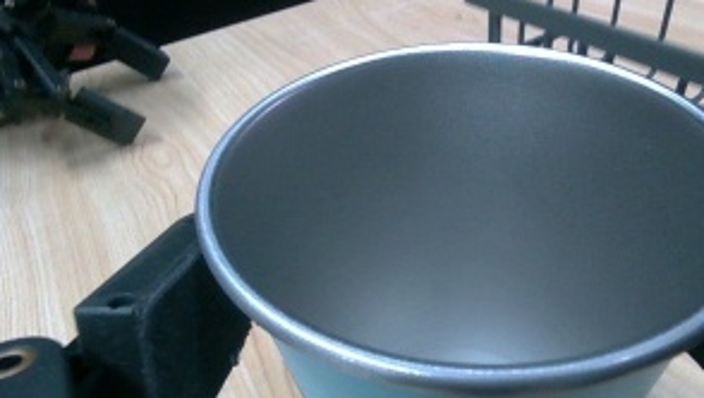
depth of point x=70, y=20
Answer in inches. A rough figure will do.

Roughly 15in.

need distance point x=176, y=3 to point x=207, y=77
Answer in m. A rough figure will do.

Roughly 0.76m.

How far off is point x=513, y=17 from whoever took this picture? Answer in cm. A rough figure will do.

Roughly 20cm.

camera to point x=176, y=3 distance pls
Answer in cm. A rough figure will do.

Roughly 108cm.

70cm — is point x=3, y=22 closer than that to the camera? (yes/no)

Yes.

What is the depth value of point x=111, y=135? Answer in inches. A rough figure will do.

Roughly 13in.

